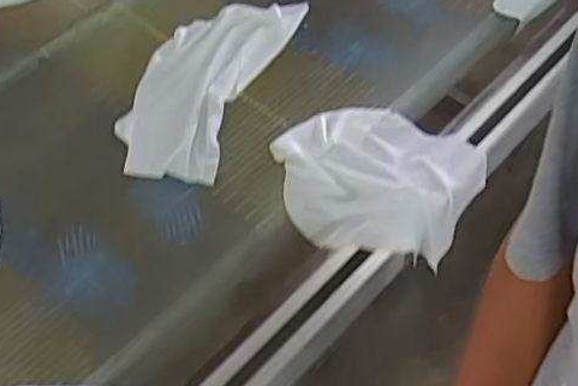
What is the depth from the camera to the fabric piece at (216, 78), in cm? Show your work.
Opposite edges: (124, 172), (307, 5)
True span parallel to the image plane: about 36.6 cm
Span in the image = sqrt((307 - 124)^2 + (172 - 5)^2) = 248 px
Focal length: about 700 px
Distance from the camera = focal length * true span / span in the image = 700 * 36.6 / 248 = 103.3 cm
